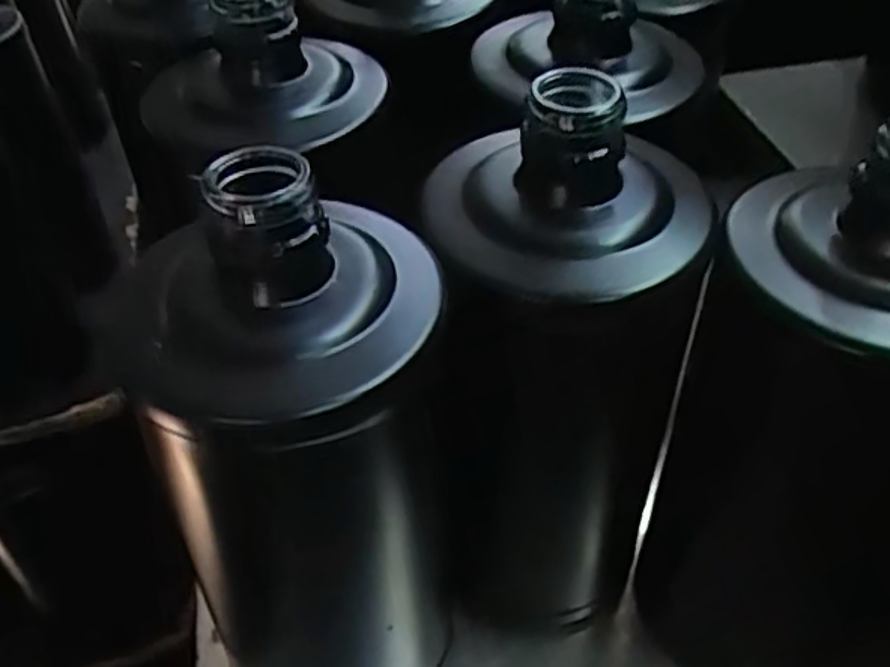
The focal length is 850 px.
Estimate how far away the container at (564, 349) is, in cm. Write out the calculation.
Edges: (553, 68), (604, 608)
Actual size ≈ 17.3 cm
Size in pixels = √((604 - 553)² + (608 - 68)²) = 542 px
Depth = focal length · actual size / size in pixels = 850 · 17.3 / 542 = 27.1 cm
